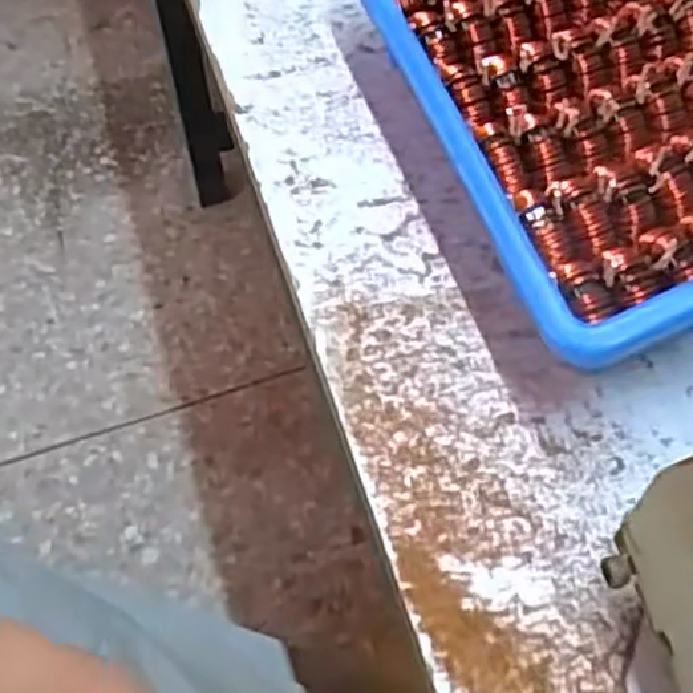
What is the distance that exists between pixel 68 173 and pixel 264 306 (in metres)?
0.39

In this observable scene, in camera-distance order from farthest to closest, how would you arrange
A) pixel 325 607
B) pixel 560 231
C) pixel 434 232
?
pixel 325 607
pixel 434 232
pixel 560 231

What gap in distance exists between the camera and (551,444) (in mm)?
356

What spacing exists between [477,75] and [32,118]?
119.3 centimetres

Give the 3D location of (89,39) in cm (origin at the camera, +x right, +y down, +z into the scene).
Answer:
(-41.9, -50.2, 147.2)

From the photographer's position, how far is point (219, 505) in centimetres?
111.9

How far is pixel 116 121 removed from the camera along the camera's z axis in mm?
1447

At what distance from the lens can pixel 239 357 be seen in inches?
48.05

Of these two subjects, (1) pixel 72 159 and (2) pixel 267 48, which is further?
(1) pixel 72 159

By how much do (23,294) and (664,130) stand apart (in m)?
1.06

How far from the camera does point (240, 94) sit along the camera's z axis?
0.44m

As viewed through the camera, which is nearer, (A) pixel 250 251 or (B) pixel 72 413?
(B) pixel 72 413

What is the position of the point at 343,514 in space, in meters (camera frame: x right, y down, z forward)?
(-0.001, 0.188, 1.102)

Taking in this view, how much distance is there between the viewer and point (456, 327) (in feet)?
1.25

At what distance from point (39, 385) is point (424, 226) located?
0.90 meters

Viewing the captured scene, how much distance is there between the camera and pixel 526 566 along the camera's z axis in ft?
1.10

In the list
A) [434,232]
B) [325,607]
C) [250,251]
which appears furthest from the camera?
[250,251]

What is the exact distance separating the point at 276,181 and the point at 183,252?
903 millimetres

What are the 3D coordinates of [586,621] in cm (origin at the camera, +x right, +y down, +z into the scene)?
(8.3, 9.3, 32.6)

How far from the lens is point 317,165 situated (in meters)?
0.42

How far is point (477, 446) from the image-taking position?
35.7 centimetres

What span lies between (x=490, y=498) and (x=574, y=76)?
19.0 centimetres

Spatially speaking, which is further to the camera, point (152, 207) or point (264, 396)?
point (152, 207)
